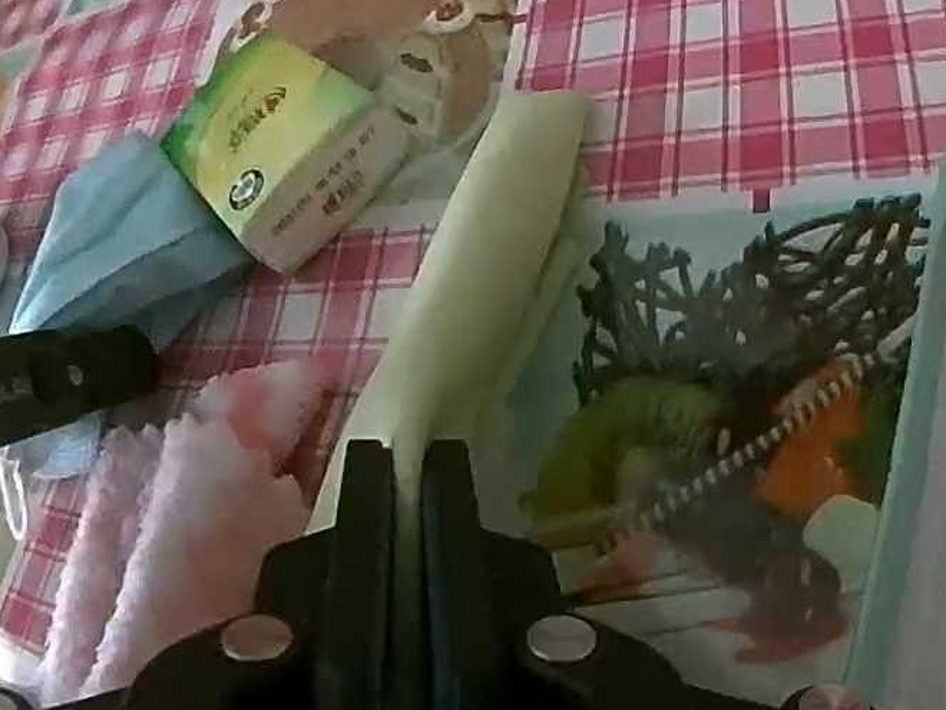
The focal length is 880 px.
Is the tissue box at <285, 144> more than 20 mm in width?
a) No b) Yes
b
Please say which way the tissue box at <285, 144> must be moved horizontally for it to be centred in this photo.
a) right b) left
a
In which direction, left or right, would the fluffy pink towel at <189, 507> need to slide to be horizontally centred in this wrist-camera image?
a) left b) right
b
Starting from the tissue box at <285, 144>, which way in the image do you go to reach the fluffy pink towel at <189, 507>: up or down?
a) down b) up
a
